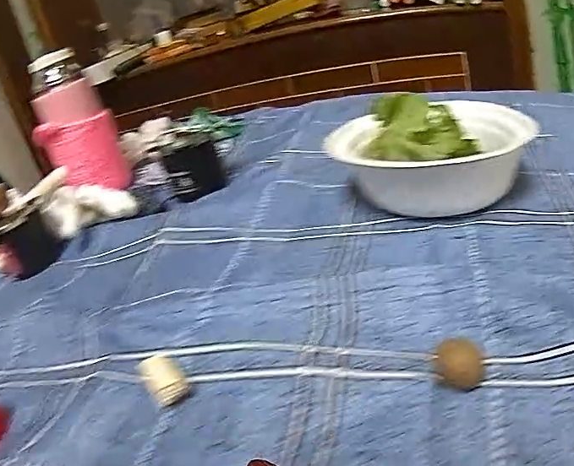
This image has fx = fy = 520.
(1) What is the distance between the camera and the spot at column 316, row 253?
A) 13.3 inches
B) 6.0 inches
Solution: A
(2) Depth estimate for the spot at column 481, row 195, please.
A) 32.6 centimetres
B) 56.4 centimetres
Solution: A
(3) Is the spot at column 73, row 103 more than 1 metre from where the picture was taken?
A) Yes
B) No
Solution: B
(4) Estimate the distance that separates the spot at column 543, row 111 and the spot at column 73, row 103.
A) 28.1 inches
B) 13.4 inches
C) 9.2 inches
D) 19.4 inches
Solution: D
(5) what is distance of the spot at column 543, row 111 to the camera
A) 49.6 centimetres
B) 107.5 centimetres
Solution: A
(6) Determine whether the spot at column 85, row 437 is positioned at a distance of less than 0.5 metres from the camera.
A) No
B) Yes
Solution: B
